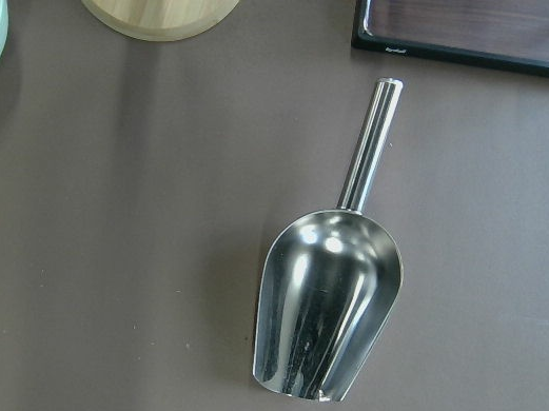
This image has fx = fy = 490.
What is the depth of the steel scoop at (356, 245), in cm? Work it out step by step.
True span: about 8.0 cm
Endpoints: (300, 218), (402, 268)
Span in the image = sqrt((402 - 300)^2 + (268 - 218)^2) = 114 px
Distance from the camera = focal length * true span / span in the image = 490 * 8.0 / 114 = 34.4 cm
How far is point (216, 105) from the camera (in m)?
0.385
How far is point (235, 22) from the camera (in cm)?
38.8
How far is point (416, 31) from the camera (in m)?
0.383
